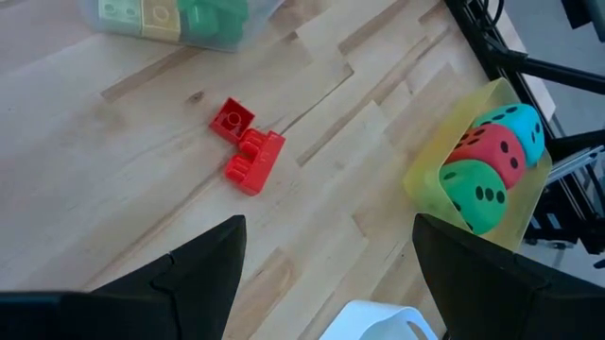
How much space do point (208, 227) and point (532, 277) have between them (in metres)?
0.274

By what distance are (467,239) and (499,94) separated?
51.9cm

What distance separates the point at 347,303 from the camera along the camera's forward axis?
1.178ft

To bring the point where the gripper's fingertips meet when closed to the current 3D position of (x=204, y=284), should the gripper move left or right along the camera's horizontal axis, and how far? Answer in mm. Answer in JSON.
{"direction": "left", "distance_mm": 34}

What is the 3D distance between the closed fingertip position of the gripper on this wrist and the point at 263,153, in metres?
0.202

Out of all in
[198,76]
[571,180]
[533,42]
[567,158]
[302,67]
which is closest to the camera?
[198,76]

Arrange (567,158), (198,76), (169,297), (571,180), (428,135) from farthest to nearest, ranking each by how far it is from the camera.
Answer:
(571,180) → (567,158) → (428,135) → (198,76) → (169,297)

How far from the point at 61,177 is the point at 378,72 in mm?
387

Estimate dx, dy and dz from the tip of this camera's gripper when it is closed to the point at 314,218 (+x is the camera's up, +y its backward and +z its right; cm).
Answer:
(-3.4, -24.4, 0.0)

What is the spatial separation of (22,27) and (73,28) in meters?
0.033

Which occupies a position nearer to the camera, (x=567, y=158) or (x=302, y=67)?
(x=302, y=67)

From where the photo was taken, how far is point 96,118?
0.863 feet

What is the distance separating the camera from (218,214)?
0.302 m

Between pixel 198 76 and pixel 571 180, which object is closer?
pixel 198 76

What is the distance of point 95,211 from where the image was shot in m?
0.254

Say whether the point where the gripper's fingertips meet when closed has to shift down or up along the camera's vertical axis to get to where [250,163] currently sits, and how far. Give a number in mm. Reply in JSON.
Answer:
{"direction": "up", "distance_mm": 28}

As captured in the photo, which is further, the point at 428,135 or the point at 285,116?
the point at 428,135

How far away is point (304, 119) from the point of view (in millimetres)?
366

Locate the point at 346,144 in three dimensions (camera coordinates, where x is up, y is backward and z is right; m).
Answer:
(0.037, -0.391, 0.053)

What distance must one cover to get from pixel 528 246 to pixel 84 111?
2706 millimetres

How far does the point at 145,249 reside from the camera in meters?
0.267

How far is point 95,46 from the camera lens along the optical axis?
0.884 feet

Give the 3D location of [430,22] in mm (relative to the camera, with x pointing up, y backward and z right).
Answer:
(255, -514, 212)

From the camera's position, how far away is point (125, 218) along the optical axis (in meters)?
0.263

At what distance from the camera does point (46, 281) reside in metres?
0.233

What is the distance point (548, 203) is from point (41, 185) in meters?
0.848

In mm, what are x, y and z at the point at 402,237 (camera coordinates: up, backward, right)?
(-88, -416, 132)
